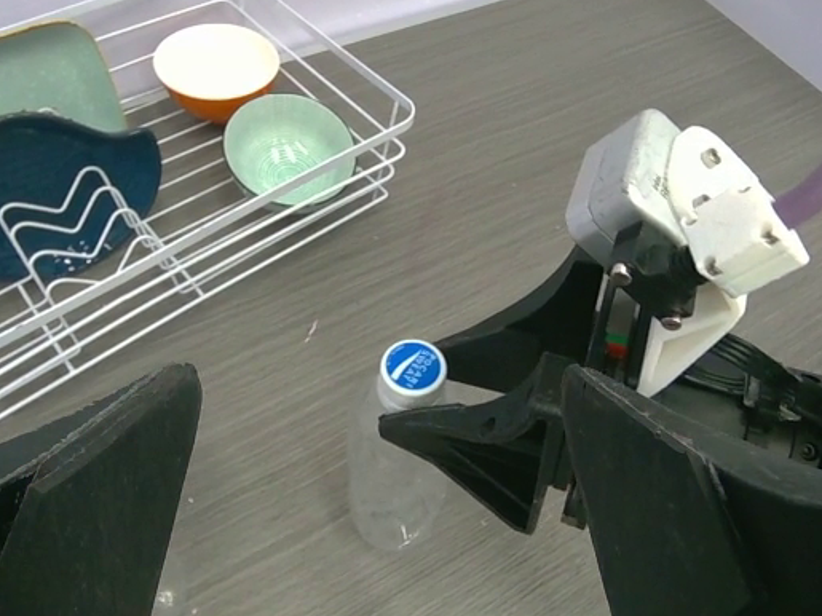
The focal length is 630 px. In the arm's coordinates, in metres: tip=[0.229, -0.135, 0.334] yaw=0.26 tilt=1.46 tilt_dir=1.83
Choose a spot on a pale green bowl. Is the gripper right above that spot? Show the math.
Pale green bowl: at (281, 134)
Spot straight below the gripper: (360, 592)
Gap right in the image ≈ -0.079 m
Gap up in the image ≈ 0.354 m
Image right, in the arm's axes = (cos(yaw), sin(yaw)) = (cos(0.26), sin(0.26)) = (0.966, 0.257)
Image up, in the arm's axes = (-sin(yaw), cos(yaw)) = (-0.257, 0.966)
Move = gap right × image right + gap up × image up = -0.079 × (0.966, 0.257) + 0.354 × (-0.257, 0.966) = (-0.167, 0.322) m
New position = tip + move = (0.229, -0.135) + (-0.167, 0.322) = (0.062, 0.187) m
Length of the move = √((-0.167)² + 0.322²) = 0.363 m
Lined up (within 0.02 m)? 0.363 ≥ 0.02, so no
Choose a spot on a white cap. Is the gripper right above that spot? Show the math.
White cap: at (412, 371)
Spot straight below the gripper: (360, 592)
Gap right in the image ≈ 0.019 m
Gap up in the image ≈ 0.059 m
Image right, in the arm's axes = (cos(yaw), sin(yaw)) = (cos(0.26), sin(0.26)) = (0.966, 0.257)
Image up, in the arm's axes = (-sin(yaw), cos(yaw)) = (-0.257, 0.966)
Move = gap right × image right + gap up × image up = 0.019 × (0.966, 0.257) + 0.059 × (-0.257, 0.966) = (0.003, 0.062) m
New position = tip + move = (0.229, -0.135) + (0.003, 0.062) = (0.232, -0.073) m
Length of the move = √(0.003² + 0.062²) = 0.062 m
Lined up (within 0.02 m)? 0.062 ≥ 0.02, so no
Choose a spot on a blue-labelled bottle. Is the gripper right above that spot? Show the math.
Blue-labelled bottle: at (398, 490)
Spot straight below the gripper: (360, 592)
Gap right in the image ≈ 0.020 m
Gap up in the image ≈ 0.040 m
Image right, in the arm's axes = (cos(yaw), sin(yaw)) = (cos(0.26), sin(0.26)) = (0.966, 0.257)
Image up, in the arm's axes = (-sin(yaw), cos(yaw)) = (-0.257, 0.966)
Move = gap right × image right + gap up × image up = 0.020 × (0.966, 0.257) + 0.040 × (-0.257, 0.966) = (0.009, 0.044) m
New position = tip + move = (0.229, -0.135) + (0.009, 0.044) = (0.238, -0.091) m
Length of the move = √(0.009² + 0.044²) = 0.045 m
Lined up (within 0.02 m)? 0.045 ≥ 0.02, so no
